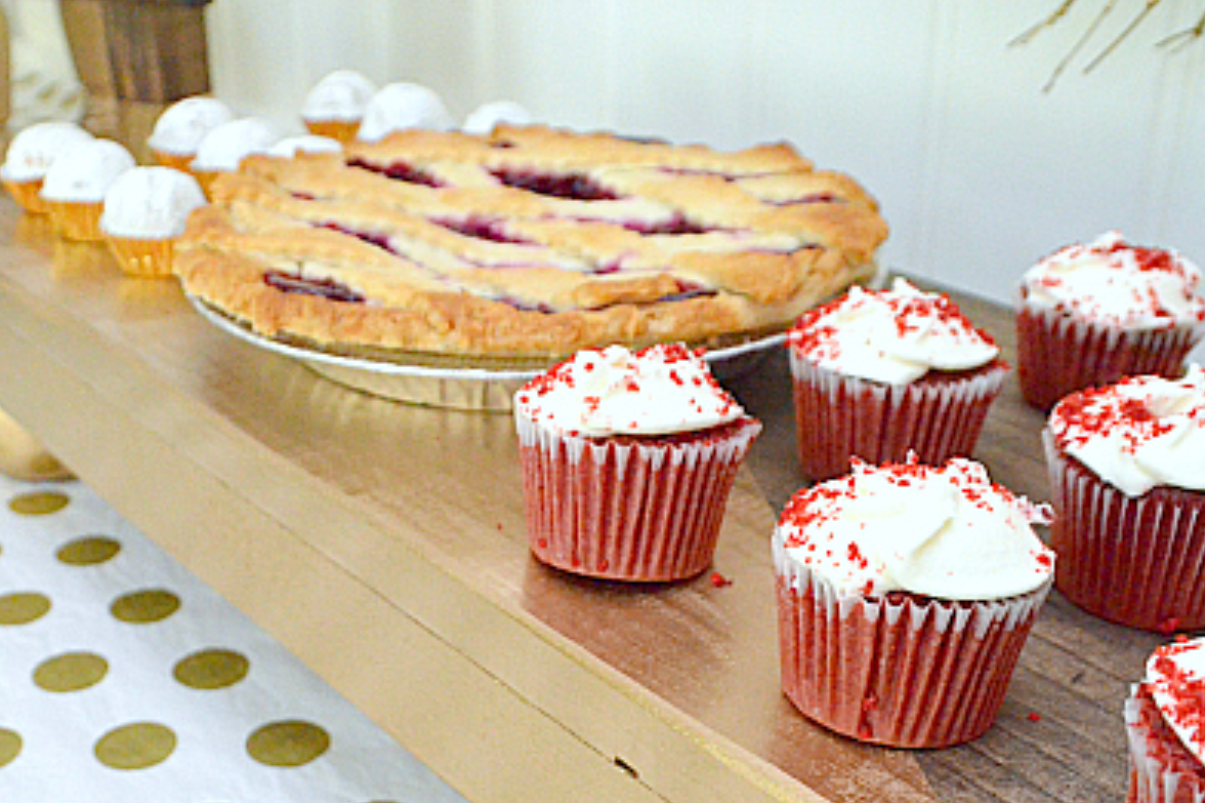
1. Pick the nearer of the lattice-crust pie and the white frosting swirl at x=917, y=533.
the white frosting swirl
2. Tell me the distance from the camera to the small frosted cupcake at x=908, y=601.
about 45.9 cm
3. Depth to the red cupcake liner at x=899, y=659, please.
about 46.1 cm
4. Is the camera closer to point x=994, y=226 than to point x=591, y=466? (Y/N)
N
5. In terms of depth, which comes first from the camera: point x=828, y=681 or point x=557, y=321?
point x=828, y=681
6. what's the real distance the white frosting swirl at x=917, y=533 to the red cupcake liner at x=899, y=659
about 2.9 cm
